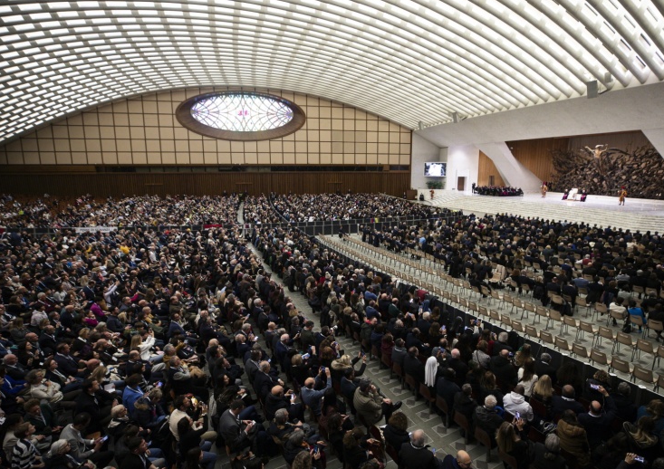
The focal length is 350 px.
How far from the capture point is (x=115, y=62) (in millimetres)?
27539

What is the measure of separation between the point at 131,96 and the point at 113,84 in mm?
4853

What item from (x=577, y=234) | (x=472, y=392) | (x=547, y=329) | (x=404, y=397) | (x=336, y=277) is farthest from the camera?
(x=577, y=234)

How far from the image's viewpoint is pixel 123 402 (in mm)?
4846

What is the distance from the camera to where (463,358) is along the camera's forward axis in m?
6.64

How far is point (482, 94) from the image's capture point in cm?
2645

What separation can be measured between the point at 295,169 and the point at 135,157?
17.0m

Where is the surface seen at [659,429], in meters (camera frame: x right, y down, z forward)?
(4.17, 2.49, 4.49)

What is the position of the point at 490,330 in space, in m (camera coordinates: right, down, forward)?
(3.53, 2.13, 7.87)

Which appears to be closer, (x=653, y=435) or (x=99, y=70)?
(x=653, y=435)

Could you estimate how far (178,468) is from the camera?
4.56 metres

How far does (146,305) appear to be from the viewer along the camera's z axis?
833 centimetres

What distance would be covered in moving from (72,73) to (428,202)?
1351 inches

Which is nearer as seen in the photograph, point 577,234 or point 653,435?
point 653,435

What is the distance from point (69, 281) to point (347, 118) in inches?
1407

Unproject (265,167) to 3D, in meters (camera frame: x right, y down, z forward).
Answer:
(-7.63, -7.78, 41.06)

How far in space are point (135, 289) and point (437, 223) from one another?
17.3 meters

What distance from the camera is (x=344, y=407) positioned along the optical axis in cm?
527

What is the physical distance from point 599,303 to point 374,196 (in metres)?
31.0

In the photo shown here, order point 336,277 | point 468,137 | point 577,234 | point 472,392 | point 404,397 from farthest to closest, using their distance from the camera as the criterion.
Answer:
point 468,137 → point 577,234 → point 336,277 → point 404,397 → point 472,392

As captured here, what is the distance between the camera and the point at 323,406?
5.17 meters

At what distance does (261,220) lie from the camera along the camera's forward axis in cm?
2401

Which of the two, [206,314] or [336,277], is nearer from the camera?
[206,314]
